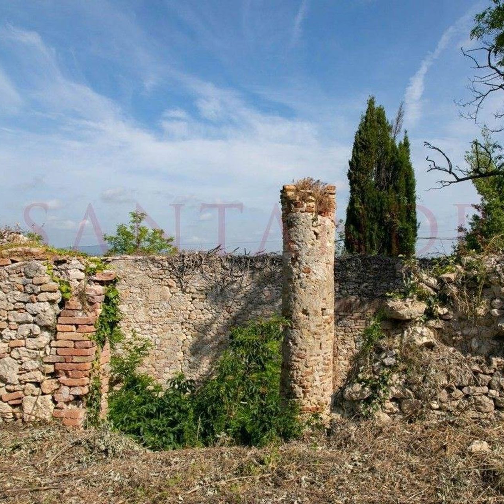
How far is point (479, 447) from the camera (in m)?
4.141
